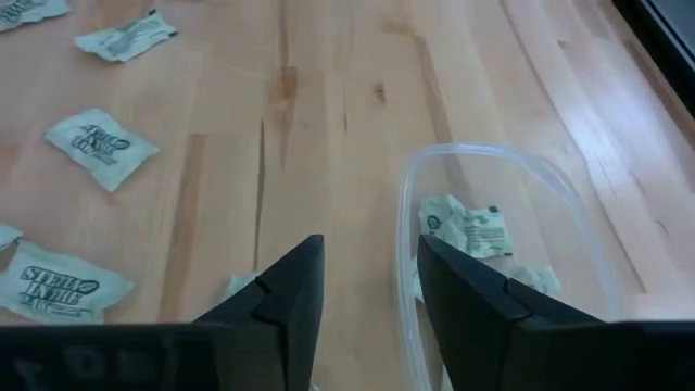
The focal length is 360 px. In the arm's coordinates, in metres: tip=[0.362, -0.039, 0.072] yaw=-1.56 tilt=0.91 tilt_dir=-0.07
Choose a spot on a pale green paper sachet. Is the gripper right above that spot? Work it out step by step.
Pale green paper sachet: at (119, 43)
Going straight down, the gripper lands at: (349, 314)
Error right in the image ≈ -0.159 m
Error up in the image ≈ 0.172 m
Image right, in the arm's axes = (cos(yaw), sin(yaw)) = (cos(-1.56), sin(-1.56)) = (0.011, -1.000)
Image up, in the arm's axes = (-sin(yaw), cos(yaw)) = (1.000, 0.011)
Move = error right × image right + error up × image up = -0.159 × (0.011, -1.000) + 0.172 × (1.000, 0.011) = (0.170, 0.161) m
Target = tip + move = (0.362, -0.039) + (0.170, 0.161) = (0.532, 0.122) m
Distance to move = √(0.170² + 0.161²) = 0.234 m
Lined up (within 0.02 m)? 0.234 ≥ 0.02, so no
